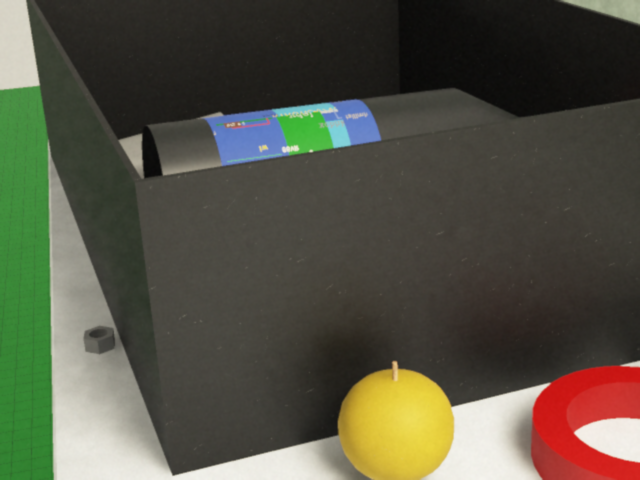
Q1. Which is closer to where the photo was taken from, the point at (x=634, y=6) or the nut near (x=99, y=339)?
A. the point at (x=634, y=6) B. the nut near (x=99, y=339)
A1. B

Q2. Which is closer to where the photo was taken from, the point at (x=413, y=364) or the point at (x=327, y=42)?
A. the point at (x=413, y=364) B. the point at (x=327, y=42)
A2. A

Q3. Estimate how far from the lens the point at (x=220, y=51) is.
A. 110.2 centimeters B. 178.6 centimeters
A3. A

Q4. What is the distance between the camera and the point at (x=195, y=48)?
A. 56.7 centimeters B. 29.4 centimeters C. 109.2 centimeters D. 15.3 centimeters
A4. C

Q5. From the point at (x=220, y=51), how far is the nut near (x=99, y=339)?
A. 49.3 centimeters B. 29.9 centimeters C. 11.0 centimeters D. 18.1 centimeters
A5. A

